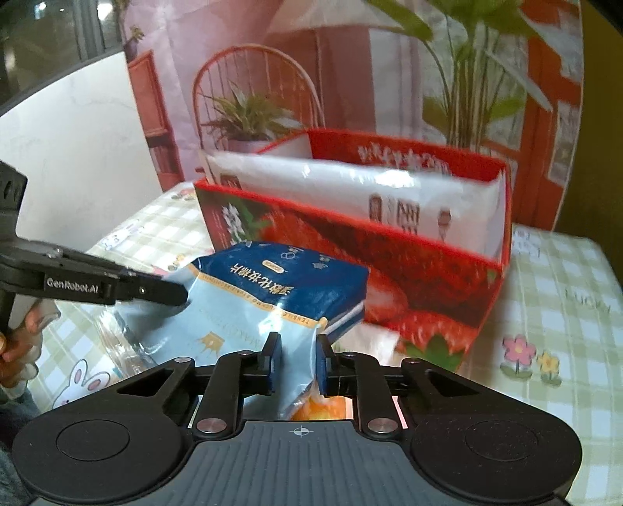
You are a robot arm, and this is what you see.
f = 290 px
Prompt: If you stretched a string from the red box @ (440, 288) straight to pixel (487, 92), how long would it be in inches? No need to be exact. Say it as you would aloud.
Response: sixteen inches

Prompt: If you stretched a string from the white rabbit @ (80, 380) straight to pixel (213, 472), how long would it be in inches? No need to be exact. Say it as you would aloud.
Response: thirteen inches

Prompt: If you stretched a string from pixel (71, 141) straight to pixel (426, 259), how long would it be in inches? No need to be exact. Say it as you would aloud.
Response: forty-nine inches

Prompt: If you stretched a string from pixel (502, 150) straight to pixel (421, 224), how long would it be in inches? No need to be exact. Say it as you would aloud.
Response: fifteen inches

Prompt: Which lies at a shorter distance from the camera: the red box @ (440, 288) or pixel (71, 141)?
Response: the red box @ (440, 288)

